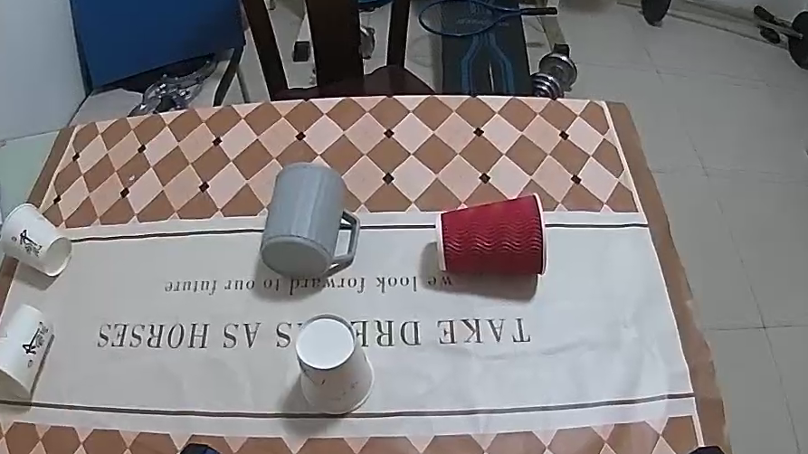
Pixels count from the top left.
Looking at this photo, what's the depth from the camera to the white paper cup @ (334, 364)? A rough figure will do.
466 millimetres

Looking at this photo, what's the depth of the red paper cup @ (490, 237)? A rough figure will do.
572 millimetres

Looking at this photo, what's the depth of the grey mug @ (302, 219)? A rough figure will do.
558 millimetres

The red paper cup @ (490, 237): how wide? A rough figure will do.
112 millimetres

